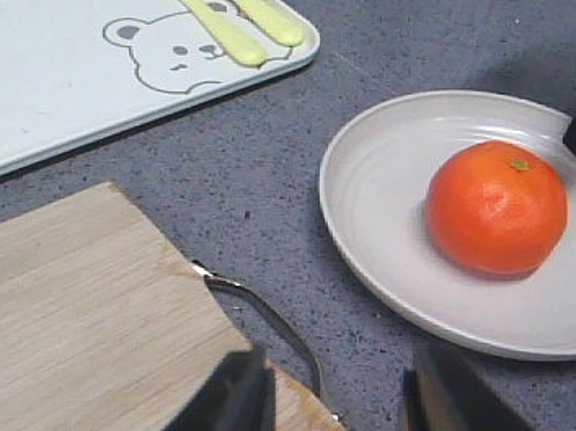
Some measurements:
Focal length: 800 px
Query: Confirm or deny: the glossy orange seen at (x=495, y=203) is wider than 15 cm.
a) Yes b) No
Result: b
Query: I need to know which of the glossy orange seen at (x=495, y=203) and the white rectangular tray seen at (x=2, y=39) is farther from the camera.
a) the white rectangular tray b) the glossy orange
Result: a
